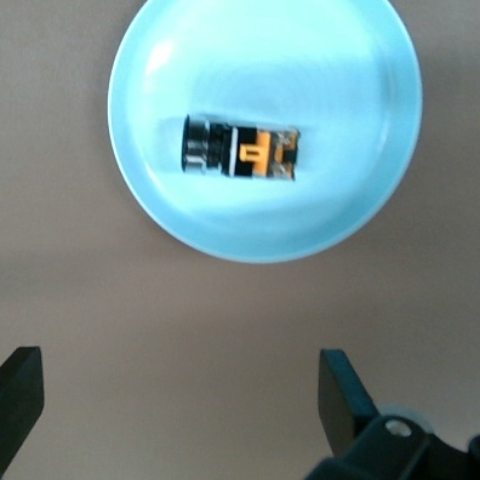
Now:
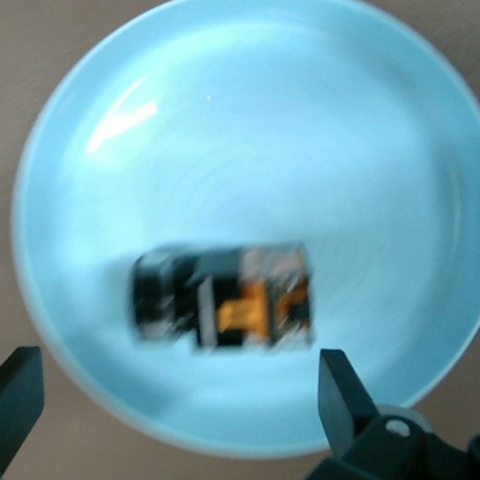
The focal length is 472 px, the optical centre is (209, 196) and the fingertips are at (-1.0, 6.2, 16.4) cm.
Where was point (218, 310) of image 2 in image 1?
[239, 148]
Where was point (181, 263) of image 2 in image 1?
[214, 125]
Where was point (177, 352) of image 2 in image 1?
[208, 177]
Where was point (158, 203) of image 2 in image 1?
[202, 84]
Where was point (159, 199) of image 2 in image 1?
[203, 82]
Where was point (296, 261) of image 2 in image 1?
[290, 127]
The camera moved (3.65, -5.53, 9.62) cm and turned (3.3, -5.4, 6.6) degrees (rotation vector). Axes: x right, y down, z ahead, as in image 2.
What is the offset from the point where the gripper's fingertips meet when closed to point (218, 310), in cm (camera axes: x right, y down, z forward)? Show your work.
Same point in image 1: (239, 148)
Lens distortion: small
Without the rotation = (239, 148) rotated by (-3.3, 5.4, -6.6) degrees = (280, 169)
Parallax in y = 169 − 310 = -141 px
Pixels from centre = 169 − 196 = -27 px
Depth = (focal length × move down − pixels from centre × move ahead) / parallax = (472 × (-5.53) − (-27) × 9.62) / (-141) = (-2610.16 − (-259.74)) / (-141) = -2350.42 / (-141) = 16.7 cm
Right of the camera = (x − centre x) × depth / focal length = (218 − 209) × 16.7 / 472 = 0.3 cm
Down from the camera = (y − centre y) × depth / focal length = (310 − 196) × 16.7 / 472 = 4.0 cm
Offset = (right, down, depth) − fingertips = (0.3, 4.0, 16.7) − (-1.0, 6.2, 16.4) = (1.3, -2.2, 0.3) cm
Between the fingers? no
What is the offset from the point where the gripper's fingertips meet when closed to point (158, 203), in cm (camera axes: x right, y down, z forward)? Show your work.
Same point in image 1: (202, 84)
Lens distortion: small
Without the rotation = (202, 84) rotated by (-3.3, 5.4, -6.6) degrees = (235, 111)
Parallax in y = 111 − 203 = -92 px
Pixels from centre = 111 − 196 = -85 px
Depth = (focal length × move down − pixels from centre × move ahead) / parallax = (472 × (-5.53) − (-85) × 9.62) / (-92) = (-2610.16 − (-817.7)) / (-92) = -1792.46 / (-92) = 19.5 cm
Right of the camera = (x − centre x) × depth / focal length = (158 − 209) × 19.5 / 472 = -2.1 cm
Down from the camera = (y − centre y) × depth / focal length = (203 − 196) × 19.5 / 472 = 0.3 cm
Offset = (right, down, depth) − fingertips = (-2.1, 0.3, 19.5) − (-1.0, 6.2, 16.4) = (-1.1, -5.9, 3.1) cm
Between the fingers? no
